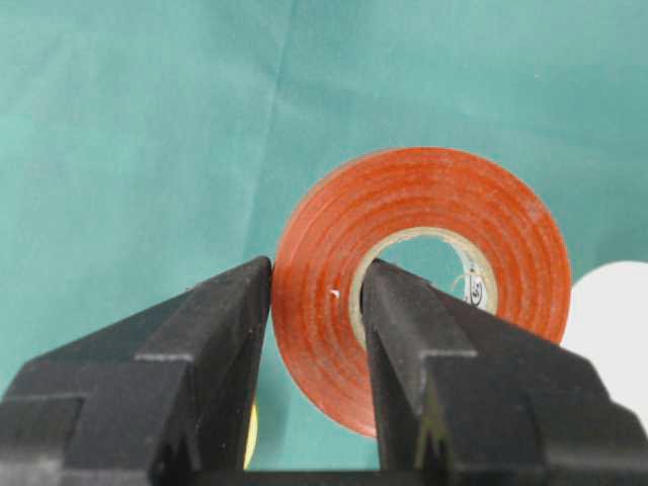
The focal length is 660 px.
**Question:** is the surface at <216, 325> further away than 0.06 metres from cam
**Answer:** yes

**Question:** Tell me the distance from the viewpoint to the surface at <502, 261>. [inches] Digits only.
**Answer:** 5.9

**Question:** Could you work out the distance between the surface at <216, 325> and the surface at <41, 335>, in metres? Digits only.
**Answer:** 0.226

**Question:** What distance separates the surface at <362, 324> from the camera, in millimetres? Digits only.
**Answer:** 149

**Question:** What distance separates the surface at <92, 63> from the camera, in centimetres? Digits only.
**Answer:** 29.5

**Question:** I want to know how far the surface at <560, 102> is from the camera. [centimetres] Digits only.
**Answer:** 31.2

